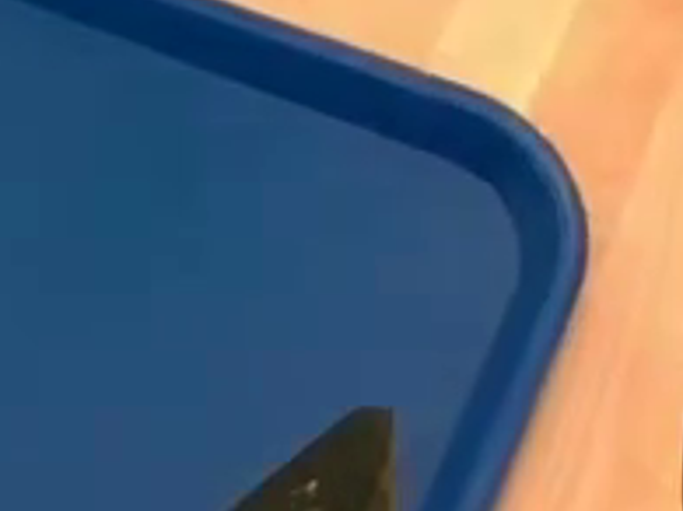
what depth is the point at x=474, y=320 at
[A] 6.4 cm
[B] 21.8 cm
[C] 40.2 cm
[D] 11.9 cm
C
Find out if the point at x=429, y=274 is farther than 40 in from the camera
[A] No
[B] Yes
A
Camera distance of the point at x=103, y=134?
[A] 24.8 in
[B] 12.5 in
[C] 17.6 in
C
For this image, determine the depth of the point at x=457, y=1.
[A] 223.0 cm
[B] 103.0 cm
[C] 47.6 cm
C
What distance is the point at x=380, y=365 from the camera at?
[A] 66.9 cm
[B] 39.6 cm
B
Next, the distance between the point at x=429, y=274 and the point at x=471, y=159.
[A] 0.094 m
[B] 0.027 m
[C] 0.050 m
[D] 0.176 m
C
